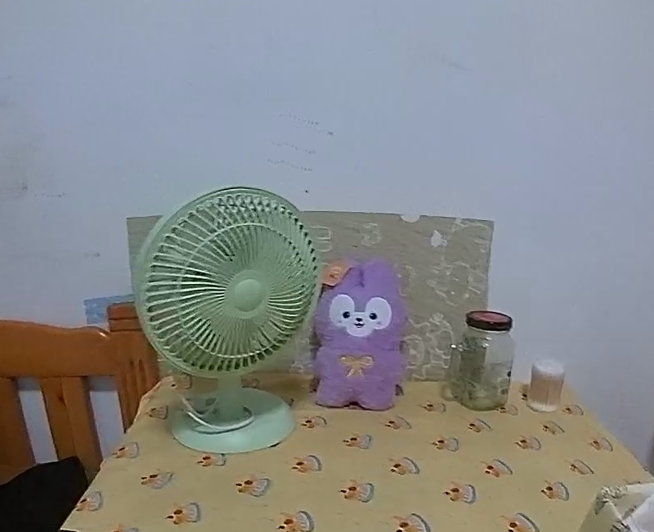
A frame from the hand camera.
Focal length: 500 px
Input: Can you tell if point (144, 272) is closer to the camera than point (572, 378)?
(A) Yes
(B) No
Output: (A)
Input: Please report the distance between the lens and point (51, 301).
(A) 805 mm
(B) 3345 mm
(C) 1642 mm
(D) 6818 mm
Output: (A)
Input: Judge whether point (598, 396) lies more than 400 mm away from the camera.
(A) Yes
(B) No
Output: (A)
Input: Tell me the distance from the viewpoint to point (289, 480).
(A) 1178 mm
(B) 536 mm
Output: (B)
